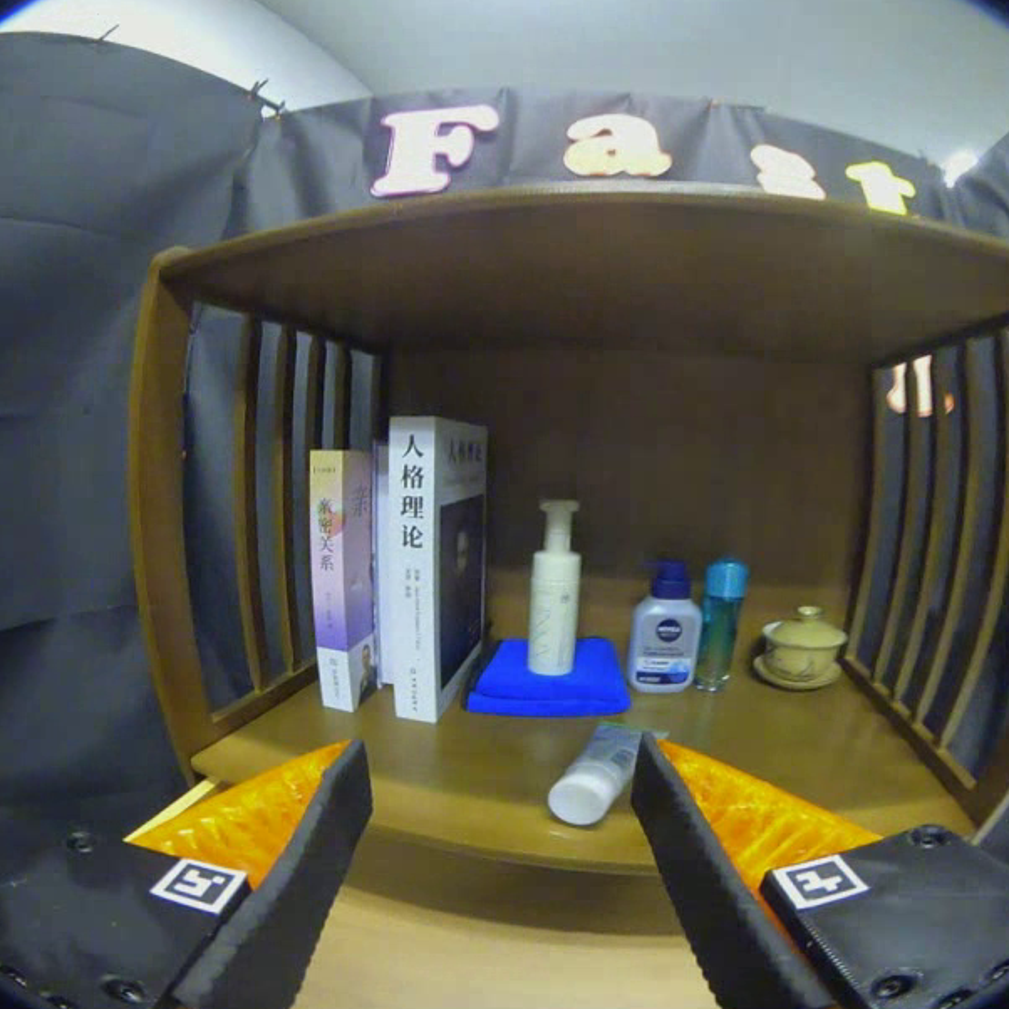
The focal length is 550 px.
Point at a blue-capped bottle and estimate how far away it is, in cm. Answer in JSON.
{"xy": [723, 575], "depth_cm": 44.8}
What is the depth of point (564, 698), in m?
0.429
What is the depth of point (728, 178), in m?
0.878
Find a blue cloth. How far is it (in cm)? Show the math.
Pixel: (515, 693)
Edge pixels: (480, 677), (622, 677)
Apparent size = 622 - 480 = 142 px
True size ≈ 12.2 cm
Depth = focal length · true size / apparent size = 550 · 12.2 / 142 = 47.3 cm
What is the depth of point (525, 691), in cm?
43.1
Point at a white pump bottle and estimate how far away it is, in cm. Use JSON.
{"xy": [552, 609], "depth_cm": 47.8}
